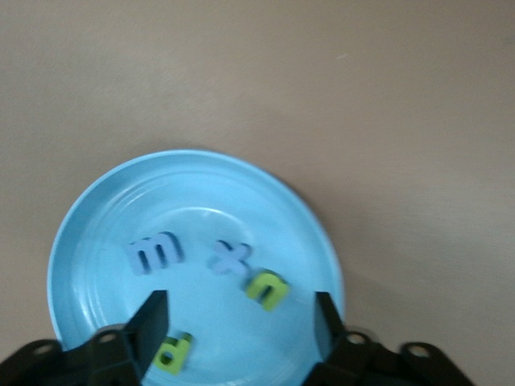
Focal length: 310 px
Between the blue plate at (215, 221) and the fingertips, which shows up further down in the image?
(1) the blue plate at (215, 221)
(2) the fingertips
2
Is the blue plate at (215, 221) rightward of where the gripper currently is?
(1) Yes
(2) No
2
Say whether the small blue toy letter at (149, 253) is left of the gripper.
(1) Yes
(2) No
1
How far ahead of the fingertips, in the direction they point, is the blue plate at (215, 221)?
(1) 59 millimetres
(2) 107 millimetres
1
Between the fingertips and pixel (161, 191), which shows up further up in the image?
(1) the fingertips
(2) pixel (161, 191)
2
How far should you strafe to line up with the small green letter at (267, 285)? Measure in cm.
right 1.6 centimetres
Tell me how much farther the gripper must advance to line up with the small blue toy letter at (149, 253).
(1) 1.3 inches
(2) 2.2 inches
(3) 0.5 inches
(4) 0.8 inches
2
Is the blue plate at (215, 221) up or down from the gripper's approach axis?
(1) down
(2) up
2
